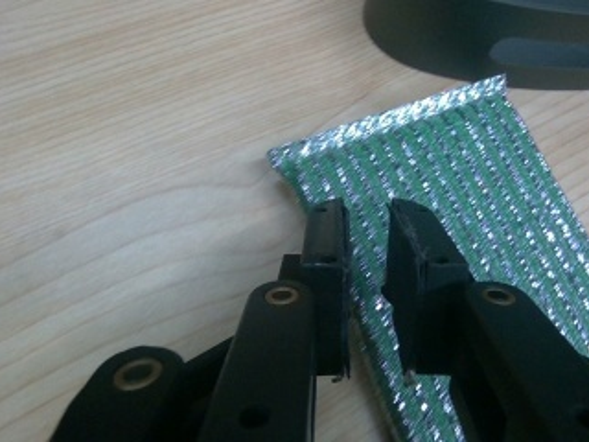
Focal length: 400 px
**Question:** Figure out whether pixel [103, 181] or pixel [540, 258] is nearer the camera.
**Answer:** pixel [540, 258]

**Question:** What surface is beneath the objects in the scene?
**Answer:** A light wood-grain surface

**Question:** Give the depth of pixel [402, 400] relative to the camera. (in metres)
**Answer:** 0.099

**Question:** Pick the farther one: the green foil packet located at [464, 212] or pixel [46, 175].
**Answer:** pixel [46, 175]

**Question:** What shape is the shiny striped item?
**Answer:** Flat and rectangular

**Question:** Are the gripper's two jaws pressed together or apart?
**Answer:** The two jaws are apart, with a gap between them.

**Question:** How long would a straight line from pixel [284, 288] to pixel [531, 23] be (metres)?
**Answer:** 0.122

